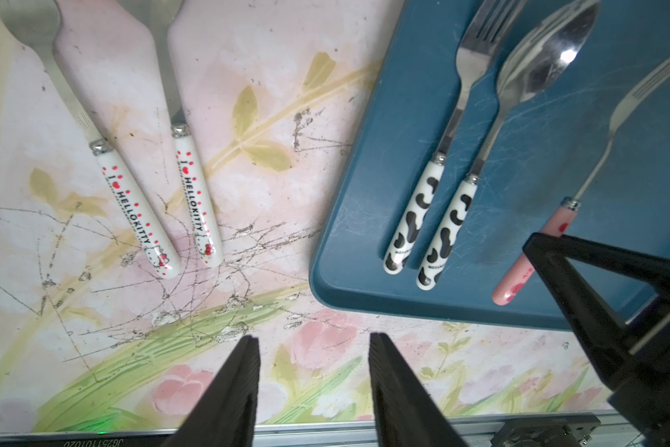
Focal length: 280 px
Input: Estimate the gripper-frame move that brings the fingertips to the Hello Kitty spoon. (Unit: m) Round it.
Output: 0.07m left, 0.02m up and 0.08m forward, gripper frame.
